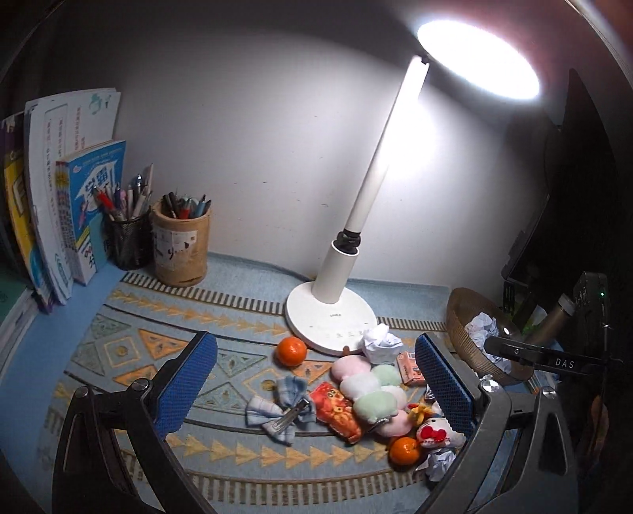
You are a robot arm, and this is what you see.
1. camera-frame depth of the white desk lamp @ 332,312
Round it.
Around 16 inches
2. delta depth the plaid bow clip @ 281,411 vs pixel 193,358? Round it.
Around 6 inches
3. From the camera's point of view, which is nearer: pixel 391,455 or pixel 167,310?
Pixel 391,455
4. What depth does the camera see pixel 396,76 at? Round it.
Around 11 inches
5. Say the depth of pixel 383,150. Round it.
Around 11 inches
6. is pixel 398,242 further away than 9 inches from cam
Yes
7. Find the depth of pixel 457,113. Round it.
Around 12 inches
